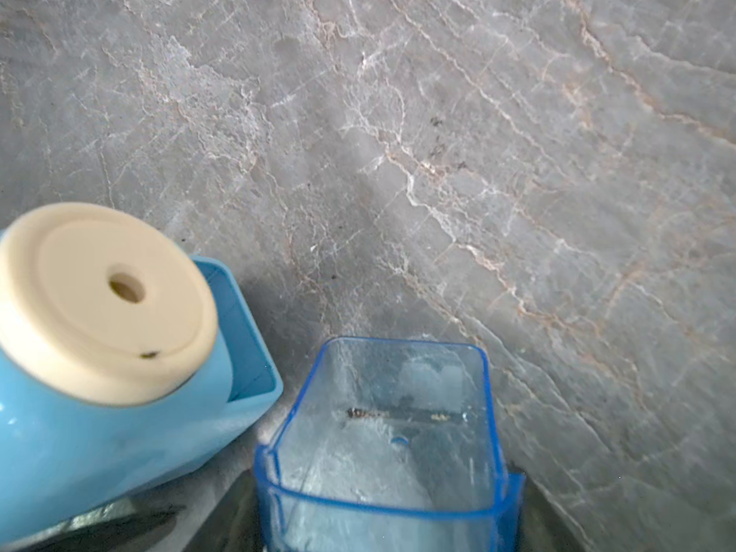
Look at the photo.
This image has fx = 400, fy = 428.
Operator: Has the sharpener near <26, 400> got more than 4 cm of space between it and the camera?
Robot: yes
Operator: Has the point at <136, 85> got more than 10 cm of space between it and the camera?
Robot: yes
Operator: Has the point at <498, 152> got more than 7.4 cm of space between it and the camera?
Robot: yes
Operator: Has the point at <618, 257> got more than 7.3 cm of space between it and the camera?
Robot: yes
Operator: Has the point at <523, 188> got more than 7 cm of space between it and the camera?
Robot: yes
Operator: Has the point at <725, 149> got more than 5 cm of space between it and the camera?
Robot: yes
